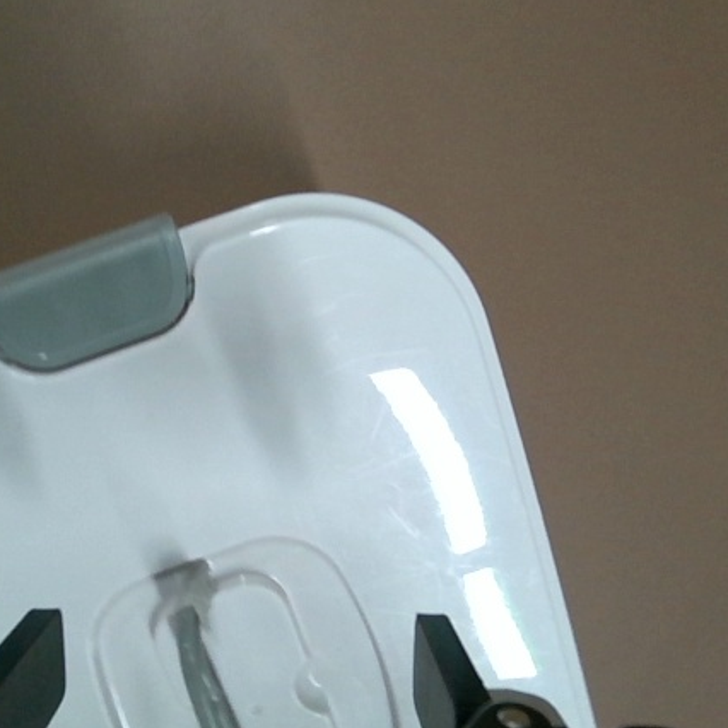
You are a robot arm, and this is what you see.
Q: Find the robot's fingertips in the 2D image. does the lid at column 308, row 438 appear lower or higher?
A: In the 2D image, the lid at column 308, row 438 appears higher than the robot's fingertips.
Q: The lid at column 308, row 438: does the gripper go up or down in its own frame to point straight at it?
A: For pointing at the lid at column 308, row 438, the required vertical shift in gripper coordinates is up.
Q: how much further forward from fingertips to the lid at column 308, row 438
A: Roughly 7.2 cm ahead of the tips.
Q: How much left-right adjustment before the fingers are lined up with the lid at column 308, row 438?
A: 1.9 cm right to line up with the lid at column 308, row 438.
